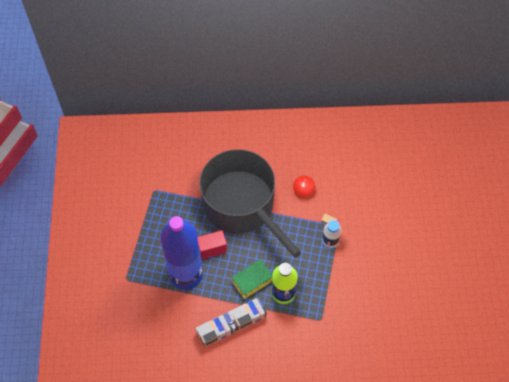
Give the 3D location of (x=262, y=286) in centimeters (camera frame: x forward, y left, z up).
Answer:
(216.4, -2.0, -24.9)

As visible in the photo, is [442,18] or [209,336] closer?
[209,336]

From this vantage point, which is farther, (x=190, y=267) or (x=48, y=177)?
(x=48, y=177)

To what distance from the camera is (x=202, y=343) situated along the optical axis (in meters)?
2.088

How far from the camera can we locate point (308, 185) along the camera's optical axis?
2.255 metres

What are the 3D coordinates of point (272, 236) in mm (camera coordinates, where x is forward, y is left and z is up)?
(2240, -48, -123)

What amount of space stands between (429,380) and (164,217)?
0.812m

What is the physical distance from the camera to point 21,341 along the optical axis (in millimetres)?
3070

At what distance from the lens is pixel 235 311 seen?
6.895ft

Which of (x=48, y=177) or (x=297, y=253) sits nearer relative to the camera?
(x=297, y=253)

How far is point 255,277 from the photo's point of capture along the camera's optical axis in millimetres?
2152

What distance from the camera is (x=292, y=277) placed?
2046mm

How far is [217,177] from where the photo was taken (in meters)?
2.318

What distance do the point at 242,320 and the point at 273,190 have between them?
345 mm

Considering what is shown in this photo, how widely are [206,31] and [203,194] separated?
43.6cm

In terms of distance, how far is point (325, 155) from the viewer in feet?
7.748

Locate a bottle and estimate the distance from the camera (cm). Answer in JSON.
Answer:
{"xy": [332, 234], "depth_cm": 216.1}

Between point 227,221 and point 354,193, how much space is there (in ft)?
1.226
